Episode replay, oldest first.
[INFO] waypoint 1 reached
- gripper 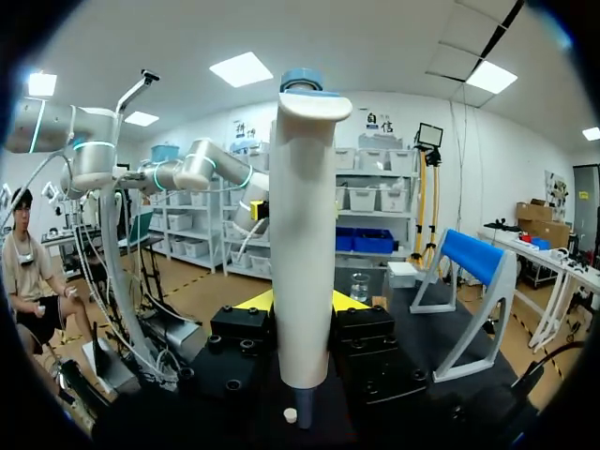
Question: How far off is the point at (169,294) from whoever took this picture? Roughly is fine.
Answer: 1.8 metres

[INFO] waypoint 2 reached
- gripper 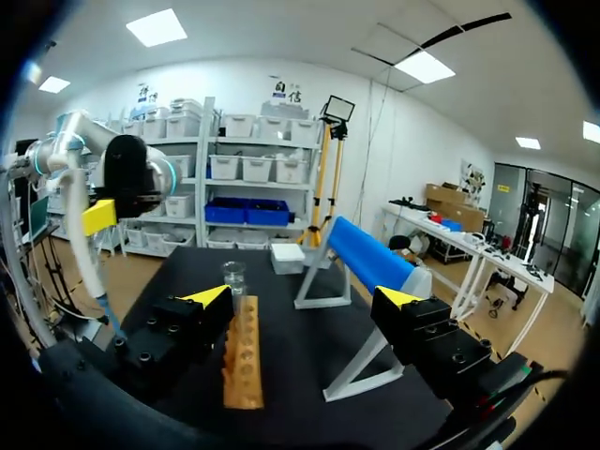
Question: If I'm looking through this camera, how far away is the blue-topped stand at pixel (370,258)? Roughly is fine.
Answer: 0.3 metres

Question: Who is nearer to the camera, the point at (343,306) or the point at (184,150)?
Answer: The point at (343,306)

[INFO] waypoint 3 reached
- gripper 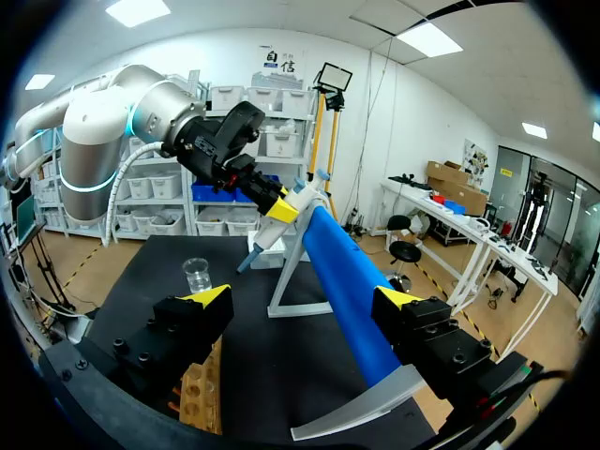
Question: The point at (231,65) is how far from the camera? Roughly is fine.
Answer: 1.7 metres

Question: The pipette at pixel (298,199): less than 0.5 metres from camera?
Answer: Yes

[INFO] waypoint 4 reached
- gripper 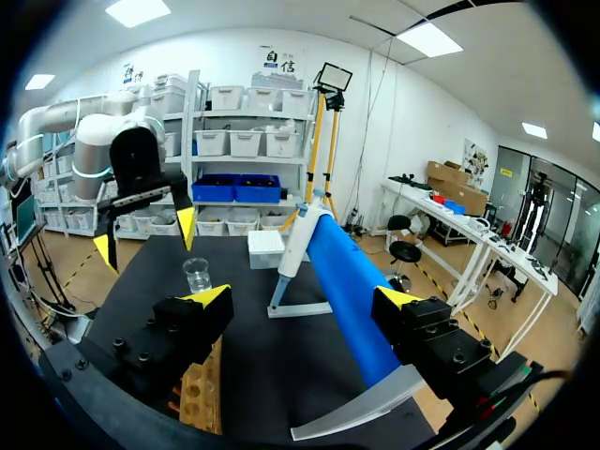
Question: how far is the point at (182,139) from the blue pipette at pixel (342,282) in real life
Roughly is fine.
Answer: 1.9 metres

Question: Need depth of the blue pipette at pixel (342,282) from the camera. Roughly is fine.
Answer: 0.2 metres

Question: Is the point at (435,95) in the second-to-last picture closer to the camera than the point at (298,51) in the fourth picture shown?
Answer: No

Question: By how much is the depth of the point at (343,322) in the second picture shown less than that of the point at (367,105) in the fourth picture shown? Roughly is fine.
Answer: 1.7 metres

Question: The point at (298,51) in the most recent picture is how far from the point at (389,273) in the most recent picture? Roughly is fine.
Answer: 2.8 metres

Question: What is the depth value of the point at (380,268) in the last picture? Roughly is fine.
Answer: 2.0 metres

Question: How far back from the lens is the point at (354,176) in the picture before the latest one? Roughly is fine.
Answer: 2.5 metres

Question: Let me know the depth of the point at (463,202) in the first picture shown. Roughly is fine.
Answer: 2.1 metres

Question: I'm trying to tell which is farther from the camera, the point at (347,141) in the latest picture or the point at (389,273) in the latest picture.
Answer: The point at (347,141) in the latest picture

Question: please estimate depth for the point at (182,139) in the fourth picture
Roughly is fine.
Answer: 1.5 metres

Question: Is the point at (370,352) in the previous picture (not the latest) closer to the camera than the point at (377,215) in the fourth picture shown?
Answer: Yes

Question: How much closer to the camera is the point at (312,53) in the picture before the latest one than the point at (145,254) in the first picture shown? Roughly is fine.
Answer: 1.1 metres

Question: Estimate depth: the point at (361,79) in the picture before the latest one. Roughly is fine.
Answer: 2.0 metres

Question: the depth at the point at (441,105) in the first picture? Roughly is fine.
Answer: 2.0 metres

